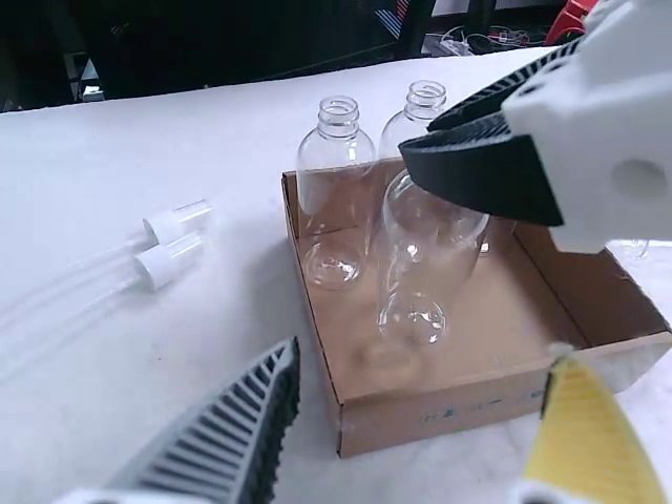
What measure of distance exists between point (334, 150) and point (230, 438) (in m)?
0.20

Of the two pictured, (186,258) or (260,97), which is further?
(260,97)

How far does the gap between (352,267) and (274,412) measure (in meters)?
0.24

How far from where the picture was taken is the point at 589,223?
0.348ft

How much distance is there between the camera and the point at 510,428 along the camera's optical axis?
0.905 feet

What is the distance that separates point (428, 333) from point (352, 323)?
0.176 feet

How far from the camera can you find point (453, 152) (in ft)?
0.43

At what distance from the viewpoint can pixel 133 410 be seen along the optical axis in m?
0.29

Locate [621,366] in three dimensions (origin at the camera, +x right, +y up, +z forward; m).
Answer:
(0.153, -0.060, 0.256)

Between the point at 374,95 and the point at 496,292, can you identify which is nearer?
the point at 496,292

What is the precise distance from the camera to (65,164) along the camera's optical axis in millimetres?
444

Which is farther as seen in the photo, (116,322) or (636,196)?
(116,322)

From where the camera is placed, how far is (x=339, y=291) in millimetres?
346

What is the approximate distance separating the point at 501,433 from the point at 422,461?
0.05 meters

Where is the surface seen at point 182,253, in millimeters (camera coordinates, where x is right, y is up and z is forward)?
(-114, 1, 351)

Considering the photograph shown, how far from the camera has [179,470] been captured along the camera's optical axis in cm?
8.1

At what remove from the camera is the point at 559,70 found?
10.4cm

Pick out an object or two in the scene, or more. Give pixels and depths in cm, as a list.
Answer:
- cardboard box [452, 415]: 25.1 cm
